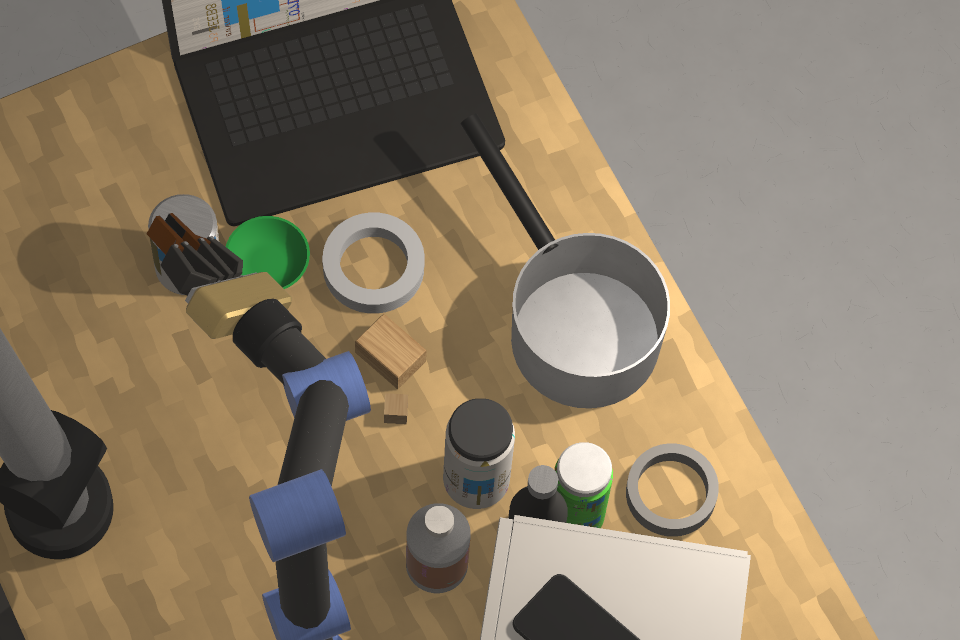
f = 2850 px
1. Estimate the camera's range to the bowl seen at (x=271, y=248).
3.18 m.
2. Estimate the camera's range to the pot seen at (x=579, y=303).
3.16 m.
3. Estimate the camera's range to the block seen at (x=390, y=351).
3.10 m.
4. Estimate the camera's range to the bottle seen at (x=437, y=548).
2.93 m.
5. Estimate the camera's range to pixel (x=261, y=410).
3.10 m.
6. Estimate the camera's range to pixel (x=218, y=57).
3.26 m.
7. Check the photo: how much farther is pixel (x=599, y=119) than pixel (x=362, y=216)?
1.06 m.
8. From the camera, how far is pixel (x=648, y=529)?
3.06 m.
